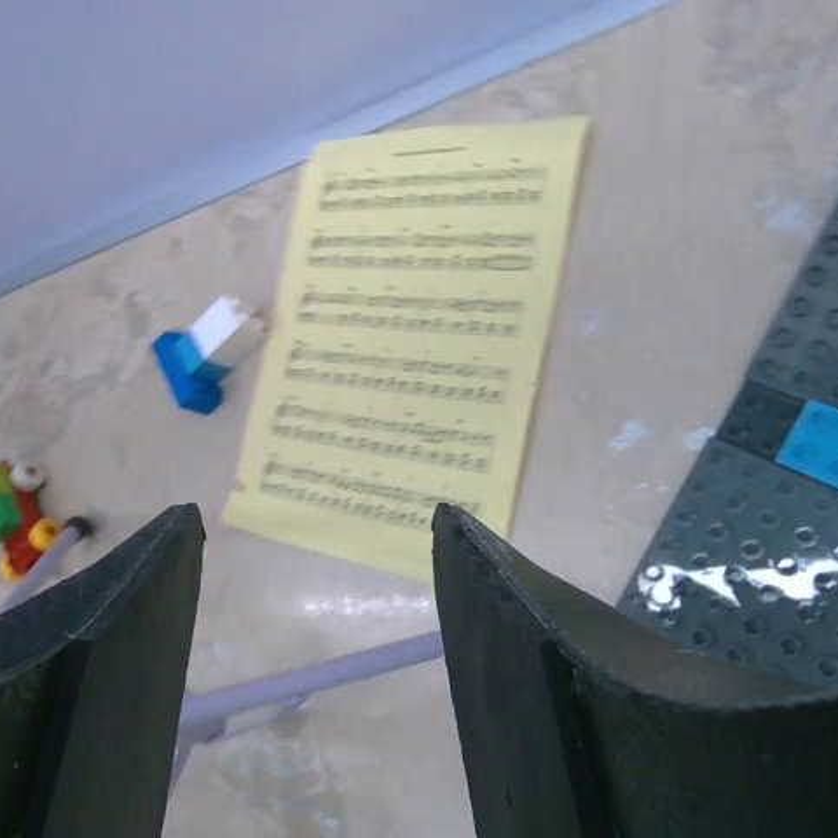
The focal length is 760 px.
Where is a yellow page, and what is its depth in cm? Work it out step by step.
Pixel: (400, 370)
Edge pixels: (357, 561), (456, 128)
Apparent span = √((456 − 357)² + (561 − 128)²) = 444 px
Real span ≈ 29.4 cm
Depth = focal length × real span ÷ apparent span = 760 × 29.4 ÷ 444 = 50.3 cm
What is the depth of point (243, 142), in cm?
60.3
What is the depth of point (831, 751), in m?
0.038
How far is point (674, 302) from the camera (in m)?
0.406
